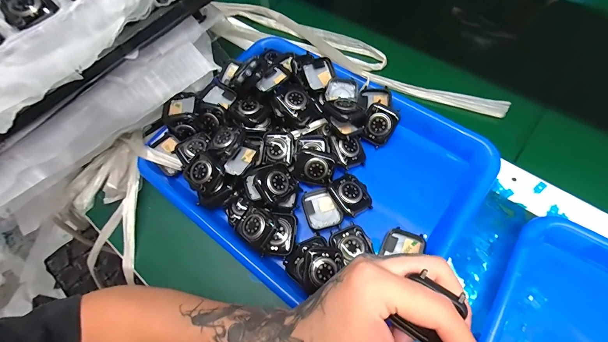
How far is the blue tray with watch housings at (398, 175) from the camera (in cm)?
32.1
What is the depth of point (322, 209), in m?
0.303
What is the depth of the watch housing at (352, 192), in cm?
30.3
